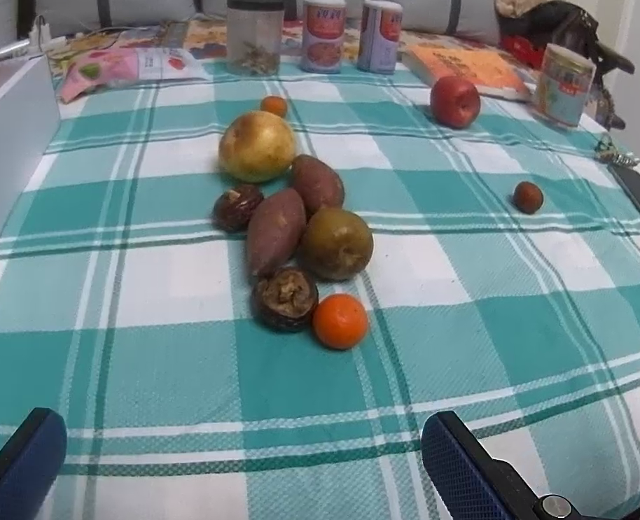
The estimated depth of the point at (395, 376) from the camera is 24.8 cm.
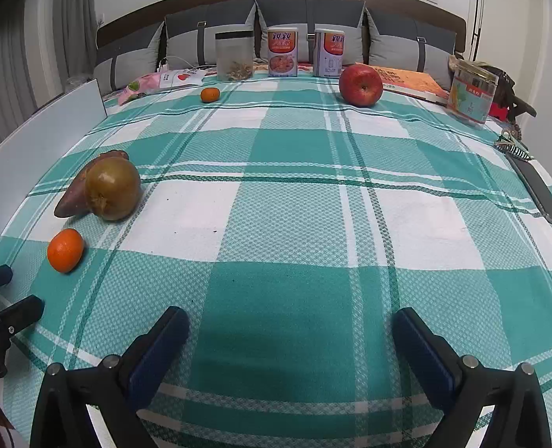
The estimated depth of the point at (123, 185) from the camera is 14.6 cm.
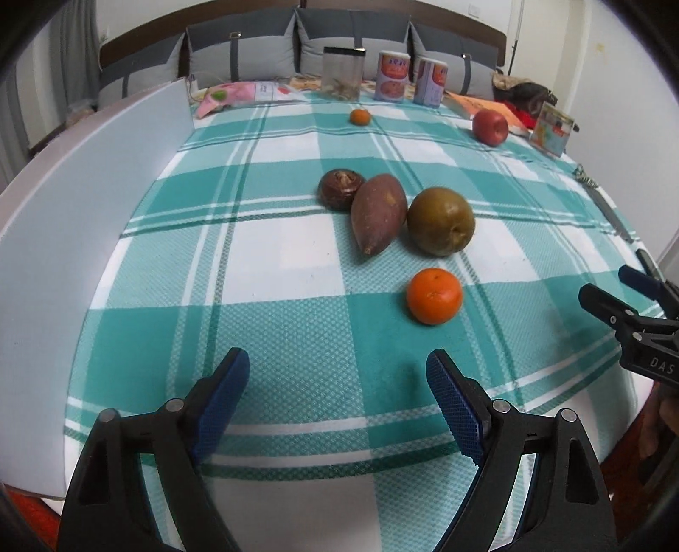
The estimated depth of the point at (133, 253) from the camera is 17.1 cm.
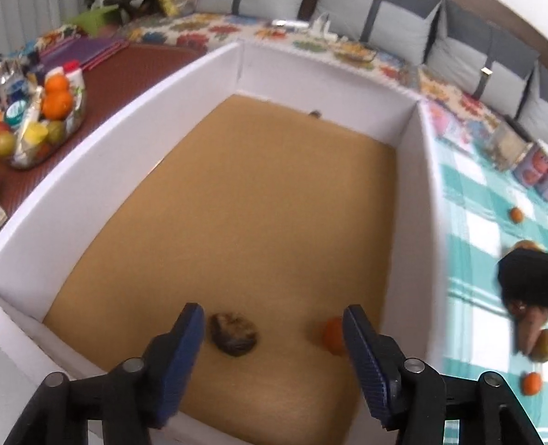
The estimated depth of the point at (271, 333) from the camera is 23.1 cm.
